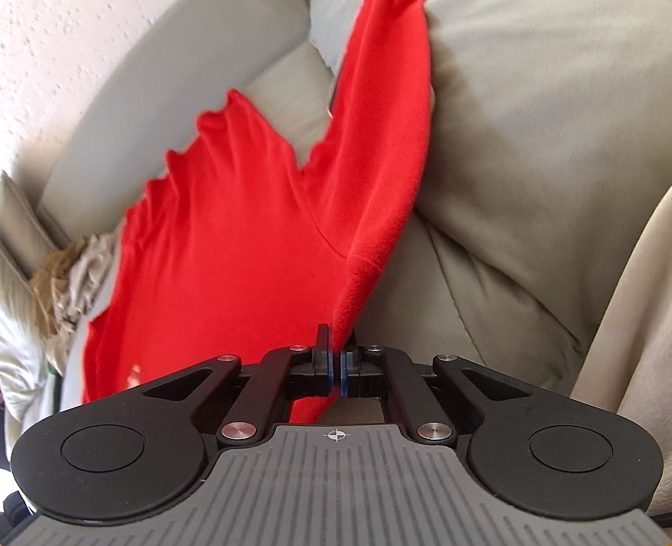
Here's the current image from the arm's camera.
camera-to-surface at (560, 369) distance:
15 cm
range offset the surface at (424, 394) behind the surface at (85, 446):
3 cm
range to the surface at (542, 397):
6 cm
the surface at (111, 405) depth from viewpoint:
6 cm
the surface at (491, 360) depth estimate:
18 cm
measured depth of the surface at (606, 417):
5 cm
